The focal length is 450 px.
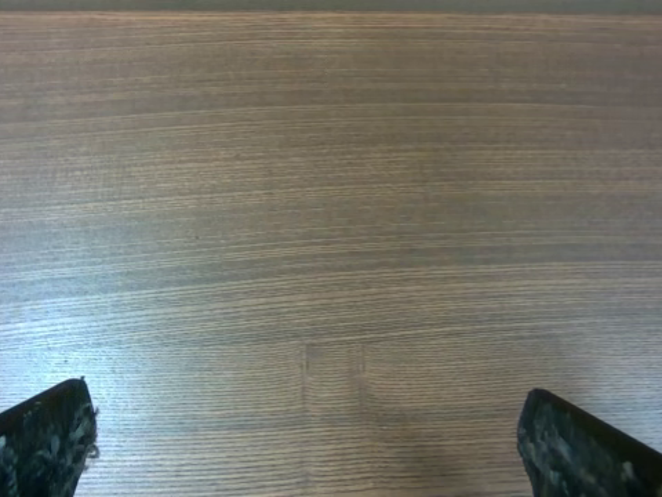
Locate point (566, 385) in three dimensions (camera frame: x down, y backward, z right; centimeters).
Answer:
(8.9, -29.5, 15.3)

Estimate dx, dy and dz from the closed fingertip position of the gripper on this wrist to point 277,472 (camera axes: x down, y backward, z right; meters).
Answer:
(0.100, -0.170, -0.027)

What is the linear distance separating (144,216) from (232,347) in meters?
0.114

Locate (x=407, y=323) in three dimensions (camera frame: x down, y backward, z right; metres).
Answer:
(0.050, -0.301, 0.051)

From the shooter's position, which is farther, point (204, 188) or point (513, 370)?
point (204, 188)

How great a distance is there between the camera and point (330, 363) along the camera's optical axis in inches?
11.36

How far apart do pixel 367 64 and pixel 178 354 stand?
0.887ft

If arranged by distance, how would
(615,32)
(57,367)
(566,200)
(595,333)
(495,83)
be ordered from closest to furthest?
(57,367) < (595,333) < (566,200) < (495,83) < (615,32)

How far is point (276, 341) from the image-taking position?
0.291 meters

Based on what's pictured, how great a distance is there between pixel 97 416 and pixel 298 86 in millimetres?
277

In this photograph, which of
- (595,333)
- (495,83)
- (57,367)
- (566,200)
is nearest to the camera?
(57,367)

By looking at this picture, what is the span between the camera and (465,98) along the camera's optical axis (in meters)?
0.367

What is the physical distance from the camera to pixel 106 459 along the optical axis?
10.21 inches

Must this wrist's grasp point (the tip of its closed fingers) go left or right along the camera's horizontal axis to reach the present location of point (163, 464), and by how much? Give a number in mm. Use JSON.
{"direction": "left", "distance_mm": 95}

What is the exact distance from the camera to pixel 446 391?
28.8cm

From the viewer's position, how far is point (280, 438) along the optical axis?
0.271 meters

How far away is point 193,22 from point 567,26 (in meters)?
0.327

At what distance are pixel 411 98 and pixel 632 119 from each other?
18.2 centimetres

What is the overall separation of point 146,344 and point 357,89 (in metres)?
0.250

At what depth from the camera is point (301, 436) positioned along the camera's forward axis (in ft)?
0.894

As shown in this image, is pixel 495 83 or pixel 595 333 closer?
pixel 595 333

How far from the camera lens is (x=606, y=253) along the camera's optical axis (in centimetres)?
33.0

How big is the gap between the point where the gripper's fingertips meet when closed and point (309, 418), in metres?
0.195

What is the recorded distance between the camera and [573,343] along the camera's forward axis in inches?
12.03

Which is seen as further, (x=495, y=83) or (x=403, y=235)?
(x=495, y=83)

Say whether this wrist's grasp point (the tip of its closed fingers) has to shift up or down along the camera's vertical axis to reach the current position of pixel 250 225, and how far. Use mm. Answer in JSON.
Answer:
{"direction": "up", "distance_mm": 50}

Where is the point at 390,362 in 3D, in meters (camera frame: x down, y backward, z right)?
(0.074, -0.292, 0.039)
